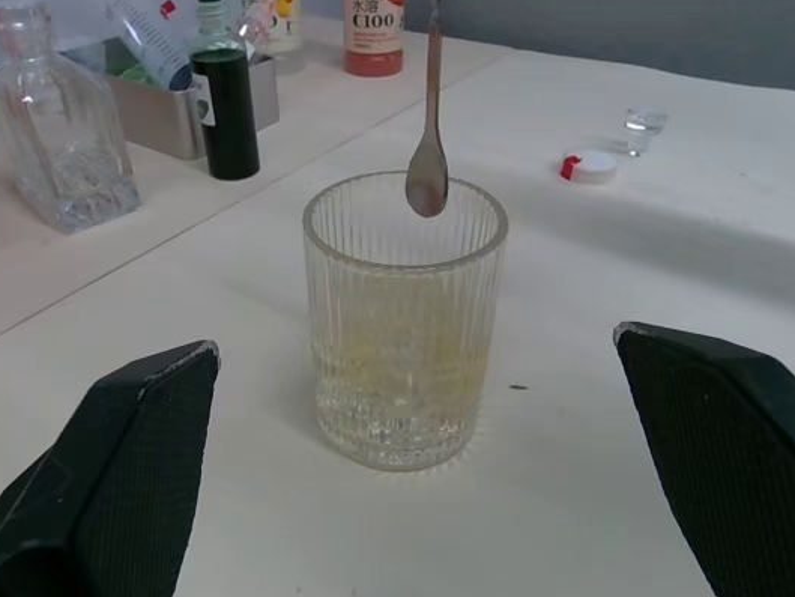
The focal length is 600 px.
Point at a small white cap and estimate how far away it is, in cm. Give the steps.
Position in the image: (585, 166)
Edges: (562, 166), (616, 166)
Size in pixels = 616 - 562 = 54 px
Actual size ~ 3.7 cm
Distance = focal length * actual size / size in pixels = 600 * 3.7 / 54 = 41.1 cm
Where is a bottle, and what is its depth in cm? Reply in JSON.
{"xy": [51, 106], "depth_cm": 33.7}
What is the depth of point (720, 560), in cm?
7.4
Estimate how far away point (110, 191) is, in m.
0.38
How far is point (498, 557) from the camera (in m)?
0.20
